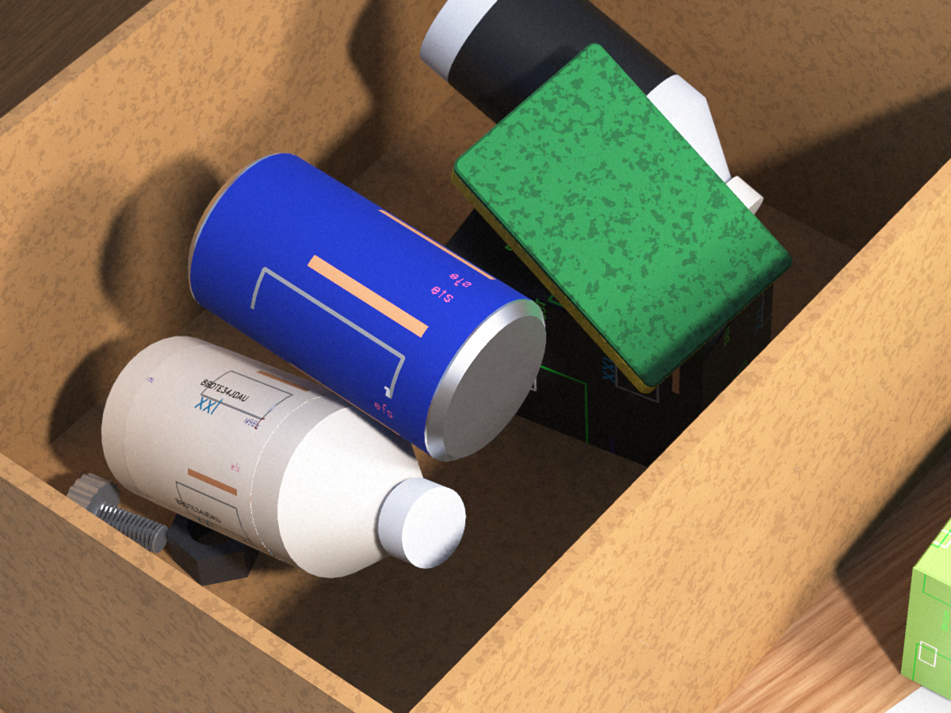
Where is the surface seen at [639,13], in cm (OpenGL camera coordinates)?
(7.0, 14.7, -123.5)

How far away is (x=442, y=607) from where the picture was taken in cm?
112.2

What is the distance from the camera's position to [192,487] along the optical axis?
1075 millimetres

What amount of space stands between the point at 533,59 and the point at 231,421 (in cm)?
18.5

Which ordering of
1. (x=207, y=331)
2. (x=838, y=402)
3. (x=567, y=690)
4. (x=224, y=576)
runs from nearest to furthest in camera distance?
(x=567, y=690) → (x=838, y=402) → (x=224, y=576) → (x=207, y=331)

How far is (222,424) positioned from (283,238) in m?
0.08

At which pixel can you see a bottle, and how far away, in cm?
(273, 462), 104.0 cm

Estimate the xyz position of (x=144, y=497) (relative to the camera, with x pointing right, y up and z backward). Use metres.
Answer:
(-0.129, -0.055, -1.124)

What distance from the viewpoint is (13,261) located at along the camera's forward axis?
1.11 meters

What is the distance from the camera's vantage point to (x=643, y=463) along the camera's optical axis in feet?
3.81

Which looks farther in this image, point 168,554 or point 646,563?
point 168,554

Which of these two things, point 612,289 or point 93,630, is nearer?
point 93,630

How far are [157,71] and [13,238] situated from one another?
0.288ft

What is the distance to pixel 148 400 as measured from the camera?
1.09m

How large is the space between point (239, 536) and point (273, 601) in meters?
0.06

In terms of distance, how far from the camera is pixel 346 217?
3.390 feet

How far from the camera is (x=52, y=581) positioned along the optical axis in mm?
986

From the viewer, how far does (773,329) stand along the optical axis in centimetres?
121.1
